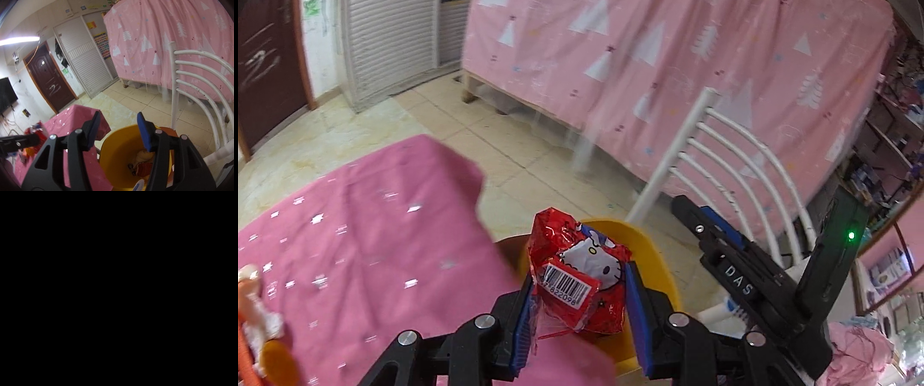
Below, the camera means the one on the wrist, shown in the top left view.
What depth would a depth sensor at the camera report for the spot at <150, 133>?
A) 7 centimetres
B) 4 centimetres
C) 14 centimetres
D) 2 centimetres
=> A
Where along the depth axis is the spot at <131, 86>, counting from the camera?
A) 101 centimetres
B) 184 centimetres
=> B
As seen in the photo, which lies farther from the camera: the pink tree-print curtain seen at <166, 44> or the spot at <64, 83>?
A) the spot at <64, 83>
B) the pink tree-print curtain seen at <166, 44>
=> A
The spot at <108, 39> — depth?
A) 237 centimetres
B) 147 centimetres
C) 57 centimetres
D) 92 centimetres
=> B
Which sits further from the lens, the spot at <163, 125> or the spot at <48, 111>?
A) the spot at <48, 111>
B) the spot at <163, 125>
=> A
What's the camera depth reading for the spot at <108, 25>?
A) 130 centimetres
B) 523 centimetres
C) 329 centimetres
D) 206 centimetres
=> A
